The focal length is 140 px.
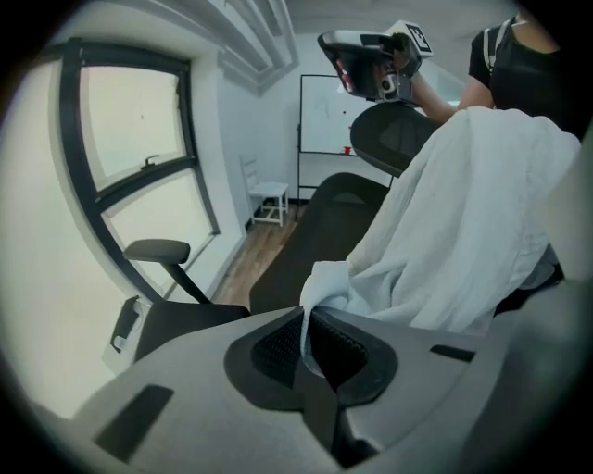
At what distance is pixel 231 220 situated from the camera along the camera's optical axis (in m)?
1.301

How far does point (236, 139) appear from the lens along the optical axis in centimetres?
110.0

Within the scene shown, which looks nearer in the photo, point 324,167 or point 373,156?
point 373,156

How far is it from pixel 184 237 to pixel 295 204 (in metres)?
1.602

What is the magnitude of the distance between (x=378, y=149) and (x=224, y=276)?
1.284m

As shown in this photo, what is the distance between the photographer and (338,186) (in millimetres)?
284

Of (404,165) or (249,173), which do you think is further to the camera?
(249,173)

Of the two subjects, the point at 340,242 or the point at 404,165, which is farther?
the point at 340,242

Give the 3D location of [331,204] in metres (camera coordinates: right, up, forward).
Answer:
(0.065, 0.070, 0.289)

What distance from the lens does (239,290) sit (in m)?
0.997

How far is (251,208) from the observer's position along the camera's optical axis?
1.609 meters

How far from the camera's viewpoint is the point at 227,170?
3.384 ft

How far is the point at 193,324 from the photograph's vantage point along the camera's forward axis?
1.226 feet

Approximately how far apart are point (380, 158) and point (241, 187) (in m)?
1.431

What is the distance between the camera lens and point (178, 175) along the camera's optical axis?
2.757 feet

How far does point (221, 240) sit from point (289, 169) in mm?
1314

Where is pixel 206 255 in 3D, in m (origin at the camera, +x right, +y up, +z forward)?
(-0.872, -0.177, 1.146)

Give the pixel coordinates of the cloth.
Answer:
(463, 222)
